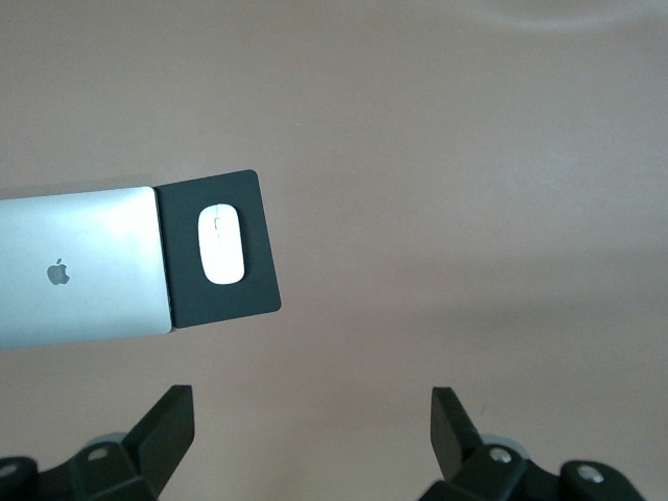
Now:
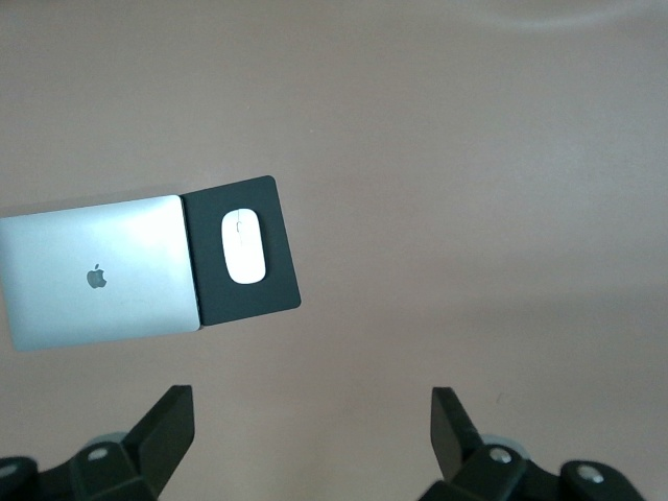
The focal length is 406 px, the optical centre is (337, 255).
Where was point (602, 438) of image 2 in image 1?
[586, 451]
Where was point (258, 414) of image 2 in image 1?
[232, 423]
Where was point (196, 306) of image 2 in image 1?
[168, 306]
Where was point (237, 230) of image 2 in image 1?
[215, 226]
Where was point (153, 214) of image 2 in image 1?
[124, 206]
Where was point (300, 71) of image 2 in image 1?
[287, 60]
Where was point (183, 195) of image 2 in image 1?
[157, 187]
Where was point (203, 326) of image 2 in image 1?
[175, 328]
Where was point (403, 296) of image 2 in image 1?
[389, 302]
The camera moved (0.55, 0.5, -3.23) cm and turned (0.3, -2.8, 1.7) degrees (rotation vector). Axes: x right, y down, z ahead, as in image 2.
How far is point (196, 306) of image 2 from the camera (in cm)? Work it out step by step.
Same point in image 1: (168, 306)
Lens distortion: small
Corrected for the turn = (168, 306) rotated by (-0.3, 2.8, -1.7) degrees = (192, 312)
Shift in y = 312 - 306 = 6 px, too small to triangulate
Depth ≈ 62.5 cm
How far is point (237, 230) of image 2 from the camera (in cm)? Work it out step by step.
Same point in image 1: (215, 226)
Lens distortion: small
Corrected for the turn = (215, 226) rotated by (-0.3, 2.8, -1.7) degrees = (236, 232)
Shift in y = 232 - 230 = 2 px, too small to triangulate
Depth ≈ 61.6 cm
